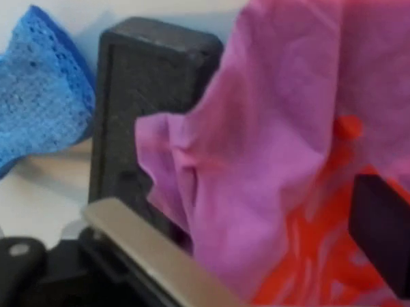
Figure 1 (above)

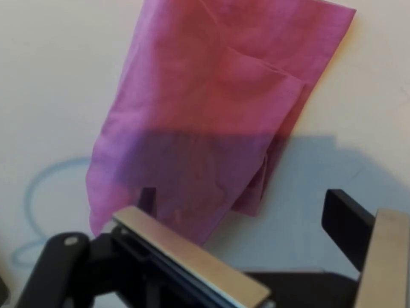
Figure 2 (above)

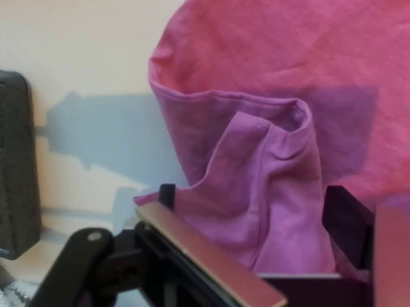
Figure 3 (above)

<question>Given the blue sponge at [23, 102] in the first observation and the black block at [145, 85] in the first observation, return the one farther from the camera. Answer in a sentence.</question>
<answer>The blue sponge is the farther one.</answer>
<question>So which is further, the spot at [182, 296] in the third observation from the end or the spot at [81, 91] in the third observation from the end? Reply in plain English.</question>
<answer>the spot at [81, 91] in the third observation from the end</answer>
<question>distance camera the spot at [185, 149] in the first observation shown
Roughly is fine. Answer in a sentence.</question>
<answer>It's about 18 cm away.</answer>
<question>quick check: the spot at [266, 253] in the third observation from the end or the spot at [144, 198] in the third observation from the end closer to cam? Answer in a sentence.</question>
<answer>I'd say the spot at [266, 253] in the third observation from the end.</answer>
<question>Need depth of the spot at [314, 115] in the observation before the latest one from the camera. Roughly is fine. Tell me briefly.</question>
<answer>Roughly 26 cm.</answer>
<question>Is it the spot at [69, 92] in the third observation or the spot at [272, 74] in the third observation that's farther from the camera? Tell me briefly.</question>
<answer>The spot at [69, 92] in the third observation.</answer>
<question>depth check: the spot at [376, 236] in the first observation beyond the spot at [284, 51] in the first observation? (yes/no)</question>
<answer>No.</answer>
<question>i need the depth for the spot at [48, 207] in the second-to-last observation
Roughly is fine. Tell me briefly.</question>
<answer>About 31 cm from the camera.</answer>
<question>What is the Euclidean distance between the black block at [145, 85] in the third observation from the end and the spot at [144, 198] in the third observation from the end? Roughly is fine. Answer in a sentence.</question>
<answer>They're about 5 cm apart.</answer>
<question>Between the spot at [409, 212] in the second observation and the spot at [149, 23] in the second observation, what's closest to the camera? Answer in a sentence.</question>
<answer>The spot at [149, 23] in the second observation is closer to the camera.</answer>
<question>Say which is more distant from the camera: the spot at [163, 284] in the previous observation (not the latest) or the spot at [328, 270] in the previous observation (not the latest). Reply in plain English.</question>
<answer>Farther: the spot at [328, 270] in the previous observation (not the latest)</answer>
